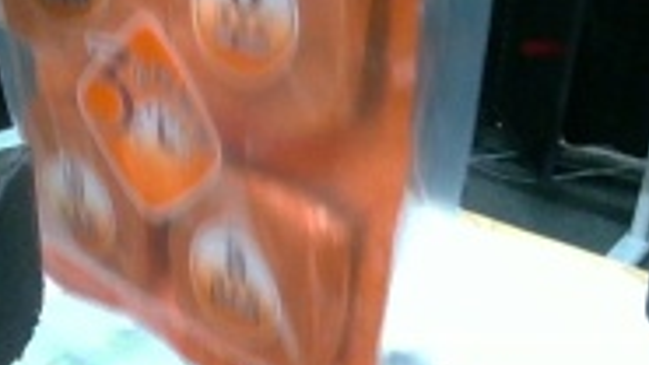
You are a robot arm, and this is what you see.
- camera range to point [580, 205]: 81.7 in
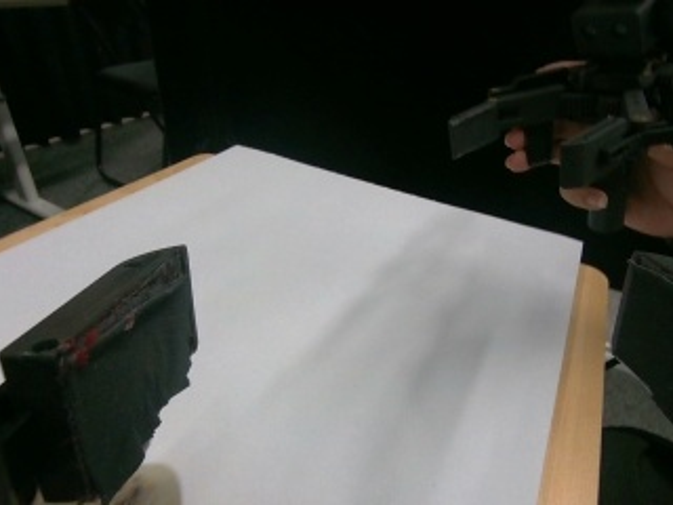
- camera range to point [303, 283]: 17.1 in
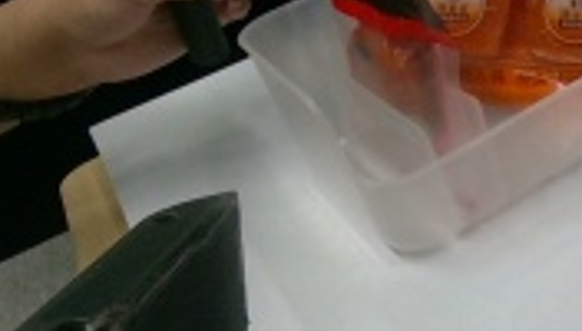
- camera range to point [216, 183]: 18.3 in
